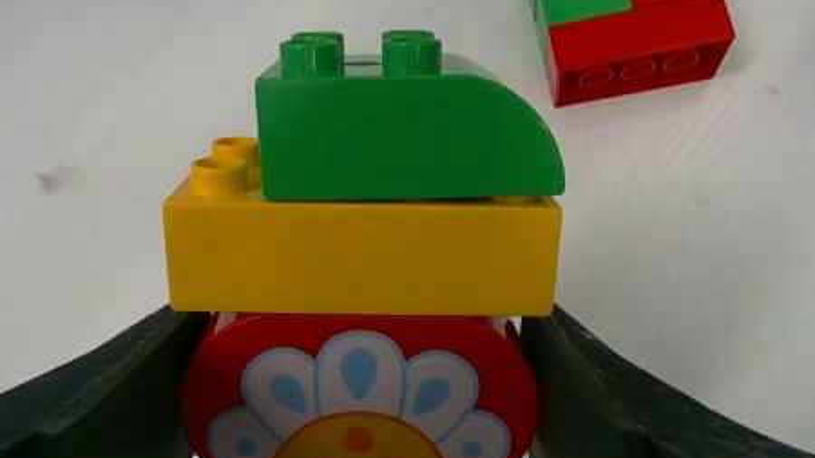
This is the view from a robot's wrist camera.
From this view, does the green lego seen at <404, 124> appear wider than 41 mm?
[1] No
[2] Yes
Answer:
1
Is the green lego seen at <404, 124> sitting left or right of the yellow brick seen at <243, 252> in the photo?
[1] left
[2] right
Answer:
2
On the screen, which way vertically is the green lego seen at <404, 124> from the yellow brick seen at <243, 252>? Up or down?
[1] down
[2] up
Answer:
2
